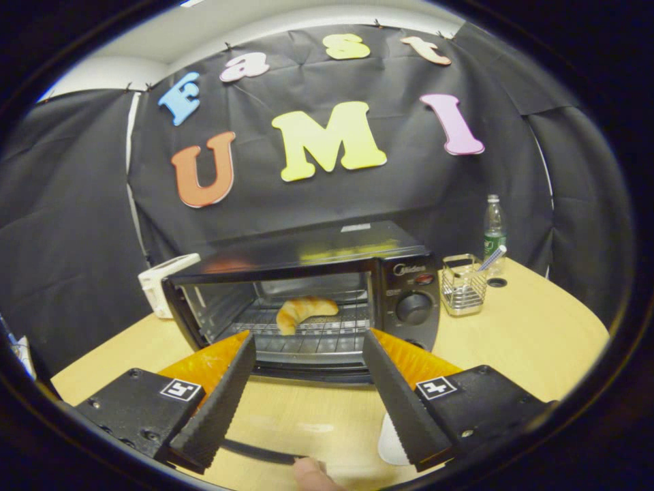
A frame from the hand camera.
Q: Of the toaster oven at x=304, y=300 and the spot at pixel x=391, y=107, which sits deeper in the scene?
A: the spot at pixel x=391, y=107
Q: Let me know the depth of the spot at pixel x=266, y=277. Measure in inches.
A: 8.4 inches
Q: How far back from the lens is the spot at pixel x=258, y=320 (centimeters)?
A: 35.9 centimeters
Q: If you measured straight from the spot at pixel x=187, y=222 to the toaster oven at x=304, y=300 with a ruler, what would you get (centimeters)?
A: 68.2 centimeters
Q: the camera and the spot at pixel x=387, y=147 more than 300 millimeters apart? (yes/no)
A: yes
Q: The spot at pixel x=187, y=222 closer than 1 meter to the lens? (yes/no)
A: yes
